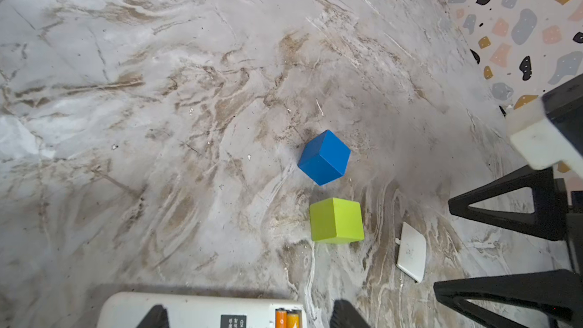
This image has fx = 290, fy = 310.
quick one: in the image, would the lime green cube @ <335, 214> go down or up to get to the solid blue cube @ <323, 161>?
A: down B: up
B
Name the horizontal side of the gripper, as seen in the picture, where the lime green cube @ <335, 214> is.
A: left B: right
B
Is the end effector offset to the left relative to the solid blue cube @ <323, 161>?
A: No B: Yes
B
Would the fingertips end up beyond the solid blue cube @ <323, 161> if the gripper moved forward exactly 30 centimeters?
A: Yes B: No
A
